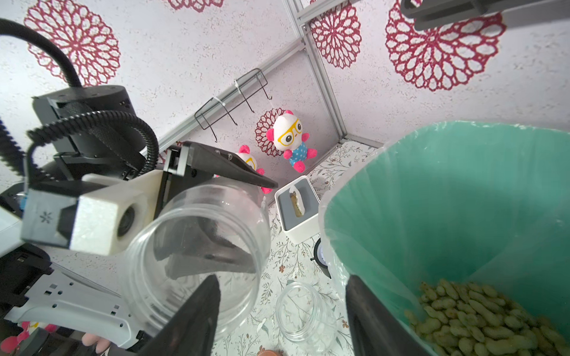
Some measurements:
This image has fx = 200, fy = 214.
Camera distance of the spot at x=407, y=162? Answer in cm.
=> 25.9 centimeters.
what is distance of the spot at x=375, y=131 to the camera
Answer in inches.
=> 27.2 inches.
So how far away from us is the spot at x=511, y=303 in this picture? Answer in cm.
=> 25.1 centimeters.
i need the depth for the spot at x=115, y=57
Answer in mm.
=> 506 millimeters.
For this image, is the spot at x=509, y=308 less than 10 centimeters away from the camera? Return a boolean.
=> False
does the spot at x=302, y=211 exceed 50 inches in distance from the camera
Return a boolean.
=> False
